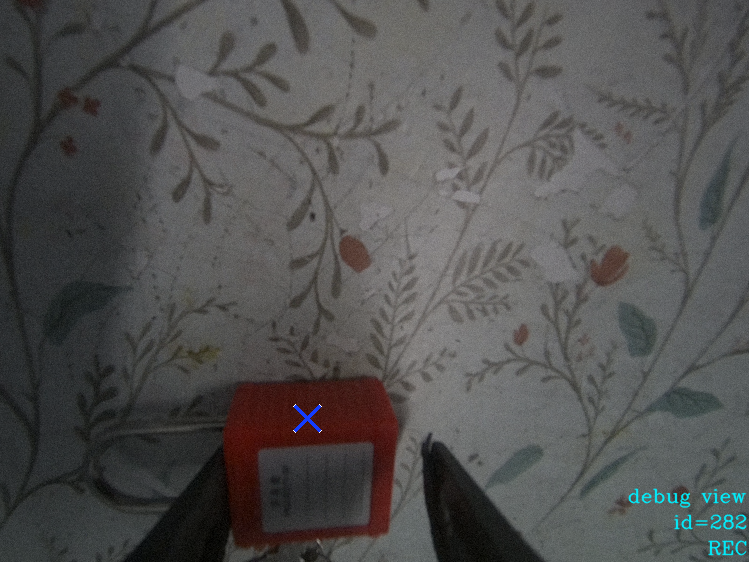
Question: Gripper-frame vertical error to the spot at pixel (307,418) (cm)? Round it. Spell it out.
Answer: Up by two centimetres

